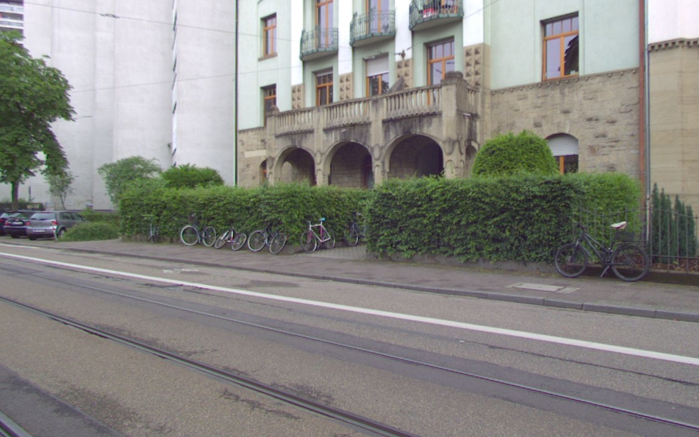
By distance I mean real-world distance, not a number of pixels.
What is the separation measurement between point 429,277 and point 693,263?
5.07m

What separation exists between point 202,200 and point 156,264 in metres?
5.12

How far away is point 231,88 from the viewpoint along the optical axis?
113 feet

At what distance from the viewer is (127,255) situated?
18.1 m

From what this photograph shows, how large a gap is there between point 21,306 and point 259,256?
825 cm

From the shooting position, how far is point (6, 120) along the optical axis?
3367 centimetres

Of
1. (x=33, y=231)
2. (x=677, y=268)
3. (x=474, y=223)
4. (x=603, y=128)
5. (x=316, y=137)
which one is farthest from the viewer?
(x=33, y=231)

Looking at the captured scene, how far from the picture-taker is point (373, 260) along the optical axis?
45.5ft

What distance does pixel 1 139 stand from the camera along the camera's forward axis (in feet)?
107

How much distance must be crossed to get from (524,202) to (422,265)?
2.74 meters

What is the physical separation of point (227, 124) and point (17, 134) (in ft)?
40.3

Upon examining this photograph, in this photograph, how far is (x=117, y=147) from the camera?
39.1 meters

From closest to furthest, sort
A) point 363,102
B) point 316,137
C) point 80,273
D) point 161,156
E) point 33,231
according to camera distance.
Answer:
point 80,273, point 363,102, point 316,137, point 33,231, point 161,156

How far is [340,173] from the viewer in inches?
900

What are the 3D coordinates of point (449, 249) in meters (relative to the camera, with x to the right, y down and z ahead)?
(2.37, 0.70, 12.73)

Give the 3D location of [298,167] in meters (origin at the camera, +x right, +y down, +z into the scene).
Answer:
(-2.25, -2.25, 24.73)

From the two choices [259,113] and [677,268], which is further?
[259,113]

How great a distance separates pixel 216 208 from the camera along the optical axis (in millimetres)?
19389

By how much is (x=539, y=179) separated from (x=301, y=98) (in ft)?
50.5

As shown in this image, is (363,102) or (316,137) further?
(316,137)

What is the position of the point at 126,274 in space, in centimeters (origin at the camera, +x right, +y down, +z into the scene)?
(-496, 121, 1254)

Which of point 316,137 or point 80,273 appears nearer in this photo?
point 80,273

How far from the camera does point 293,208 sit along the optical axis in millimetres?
16646
